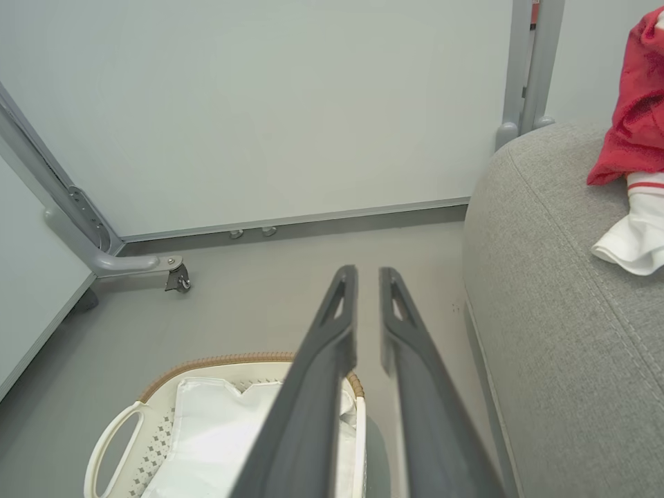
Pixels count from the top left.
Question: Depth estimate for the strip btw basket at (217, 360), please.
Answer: Around 0.46 metres.

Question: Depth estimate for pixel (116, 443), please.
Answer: Around 0.56 metres.

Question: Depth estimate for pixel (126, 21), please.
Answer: Around 0.57 metres.

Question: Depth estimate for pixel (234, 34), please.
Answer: Around 0.57 metres.

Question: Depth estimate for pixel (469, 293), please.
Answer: Around 0.46 metres.

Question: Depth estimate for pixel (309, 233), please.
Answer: Around 0.88 metres.

